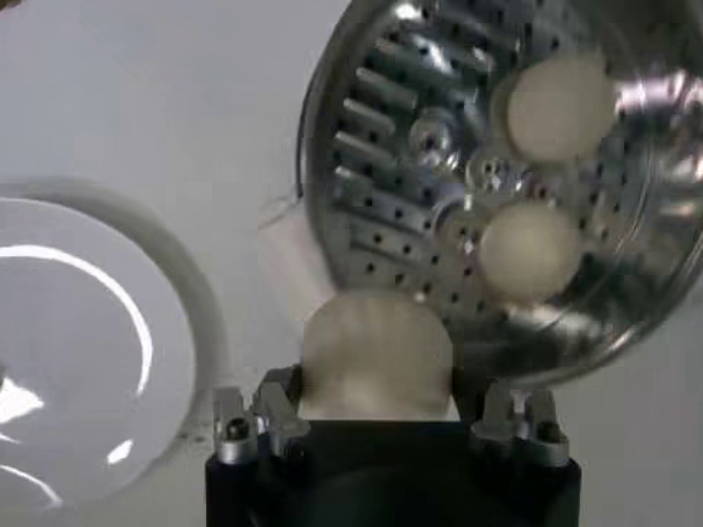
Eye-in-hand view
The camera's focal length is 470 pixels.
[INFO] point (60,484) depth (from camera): 501 mm
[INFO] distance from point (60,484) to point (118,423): 94 mm
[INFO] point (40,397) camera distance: 481 mm
